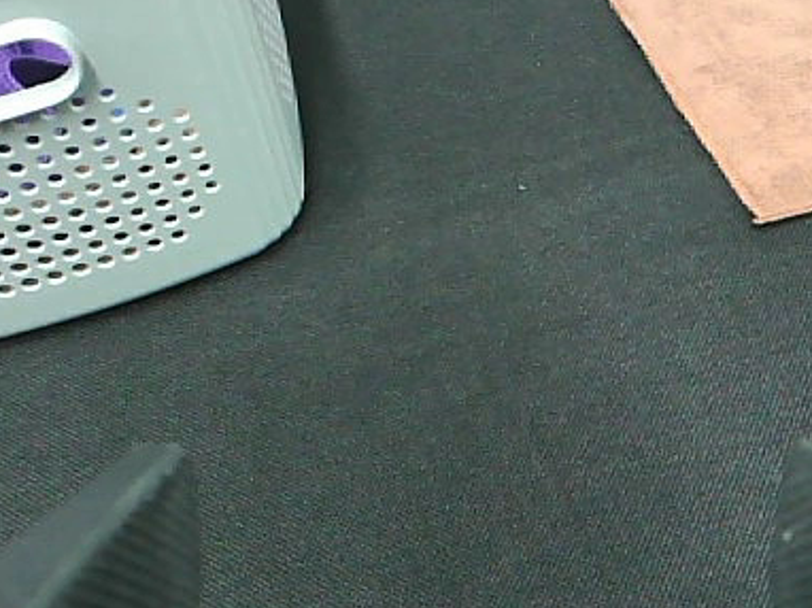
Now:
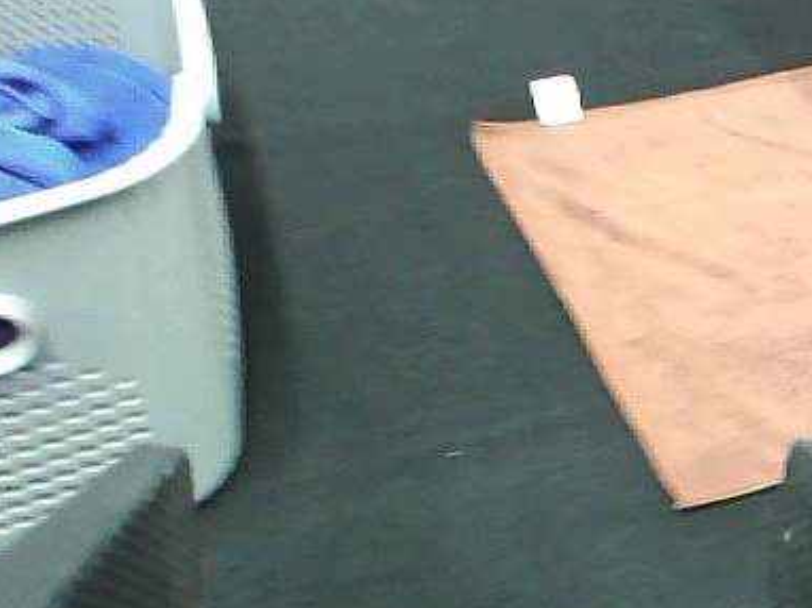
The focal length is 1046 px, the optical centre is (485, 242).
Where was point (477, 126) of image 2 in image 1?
out of view
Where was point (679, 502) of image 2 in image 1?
[757, 219]
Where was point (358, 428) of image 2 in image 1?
[423, 168]
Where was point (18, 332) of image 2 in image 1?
[64, 65]
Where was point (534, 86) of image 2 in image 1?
out of view
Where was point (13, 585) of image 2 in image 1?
on the gripper
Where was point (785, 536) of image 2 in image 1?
on the gripper
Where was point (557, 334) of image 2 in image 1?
[624, 65]
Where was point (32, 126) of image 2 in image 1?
out of view
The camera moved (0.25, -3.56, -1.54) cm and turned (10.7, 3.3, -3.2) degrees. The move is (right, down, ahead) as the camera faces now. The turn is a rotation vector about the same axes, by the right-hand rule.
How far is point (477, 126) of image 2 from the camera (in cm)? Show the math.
In image 1: out of view, so can't triangulate
Depth: about 72.2 cm
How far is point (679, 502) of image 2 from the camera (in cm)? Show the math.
In image 1: (757, 219)
Lens distortion: small
With the camera's turn undone = (757, 219) rotated by (-10.7, -3.3, 3.2) degrees = (692, 429)
Parallax in y = 429 - 502 = -73 px
Pixels from centre = 429 - 242 = 187 px
Depth = (focal length * move down - pixels from centre * move ahead) / parallax = (1046 * (-3.56) - 187 * (-1.54)) / (-73) = (-3723.76 - (-287.98)) / (-73) = -3435.78 / (-73) = 47.1 cm
